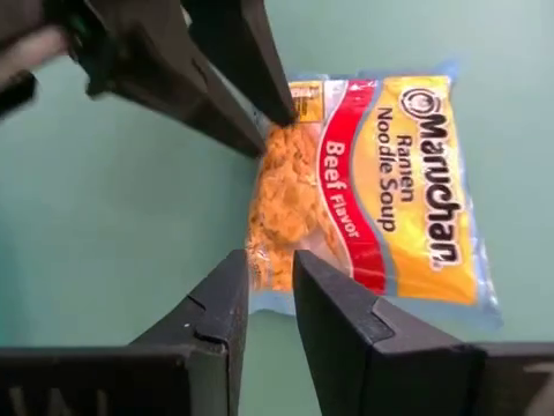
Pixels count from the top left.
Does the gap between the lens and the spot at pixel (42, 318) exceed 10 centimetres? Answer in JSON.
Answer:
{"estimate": true}
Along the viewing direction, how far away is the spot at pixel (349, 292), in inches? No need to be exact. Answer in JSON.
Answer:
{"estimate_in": 3}
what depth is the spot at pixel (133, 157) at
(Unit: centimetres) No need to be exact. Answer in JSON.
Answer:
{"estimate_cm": 23}
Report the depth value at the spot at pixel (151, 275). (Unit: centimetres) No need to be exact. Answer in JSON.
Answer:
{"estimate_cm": 21}
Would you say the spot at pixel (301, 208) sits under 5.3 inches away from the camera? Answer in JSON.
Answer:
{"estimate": false}
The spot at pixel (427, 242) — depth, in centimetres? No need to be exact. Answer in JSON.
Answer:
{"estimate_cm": 17}
